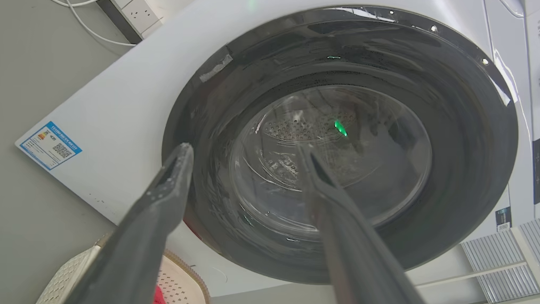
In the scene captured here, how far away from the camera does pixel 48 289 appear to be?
389 mm

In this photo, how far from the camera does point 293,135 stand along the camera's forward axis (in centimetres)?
44.3

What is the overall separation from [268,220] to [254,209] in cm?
3.8

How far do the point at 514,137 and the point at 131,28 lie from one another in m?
1.039

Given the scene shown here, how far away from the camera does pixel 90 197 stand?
50.7 centimetres

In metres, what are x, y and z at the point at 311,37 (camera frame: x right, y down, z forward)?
(0.045, -0.124, 0.278)

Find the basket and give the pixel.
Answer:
(64,287)

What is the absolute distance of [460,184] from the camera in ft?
1.287

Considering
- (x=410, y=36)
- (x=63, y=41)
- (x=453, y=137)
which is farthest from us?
(x=63, y=41)

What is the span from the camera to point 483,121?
331mm

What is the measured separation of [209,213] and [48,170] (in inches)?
13.16

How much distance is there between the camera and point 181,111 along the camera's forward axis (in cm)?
33.2

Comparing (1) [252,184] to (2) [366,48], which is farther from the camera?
(1) [252,184]

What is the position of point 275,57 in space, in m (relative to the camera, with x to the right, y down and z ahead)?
(0.007, -0.108, 0.294)

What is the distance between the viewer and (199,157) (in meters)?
0.380

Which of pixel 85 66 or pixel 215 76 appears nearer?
pixel 215 76

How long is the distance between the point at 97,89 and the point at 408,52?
1.329 ft

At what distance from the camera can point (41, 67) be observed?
56.2 cm
